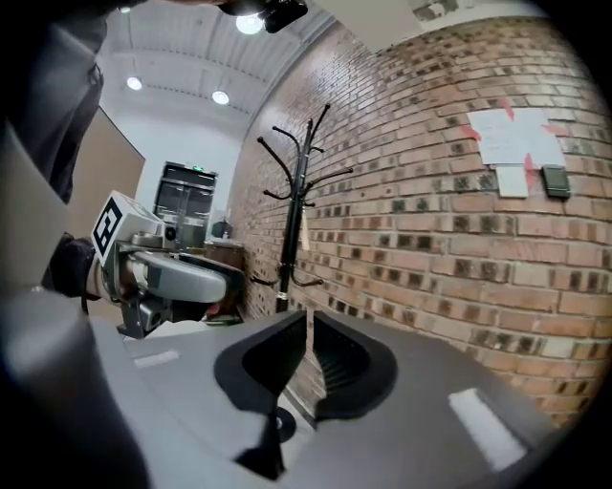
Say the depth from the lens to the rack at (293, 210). About 53.1 cm
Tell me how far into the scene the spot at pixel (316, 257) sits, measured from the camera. About 75.1 cm
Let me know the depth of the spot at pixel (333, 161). About 73.1 cm
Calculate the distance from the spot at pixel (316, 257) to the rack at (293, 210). About 31.2 cm
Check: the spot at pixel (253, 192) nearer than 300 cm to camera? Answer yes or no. Yes
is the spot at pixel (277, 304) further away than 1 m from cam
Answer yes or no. No
